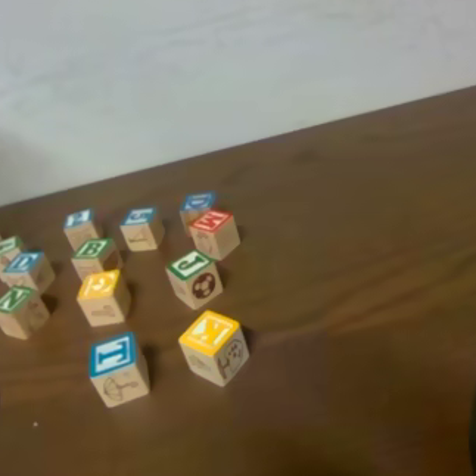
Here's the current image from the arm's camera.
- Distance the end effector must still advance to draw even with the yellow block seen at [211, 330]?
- 0.173 meters forward.
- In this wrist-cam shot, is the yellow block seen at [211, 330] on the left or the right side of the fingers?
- It's left for the yellow block seen at [211, 330].
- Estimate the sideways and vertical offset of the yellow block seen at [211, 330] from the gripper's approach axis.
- Move 0.012 meters left and 0.119 meters down.
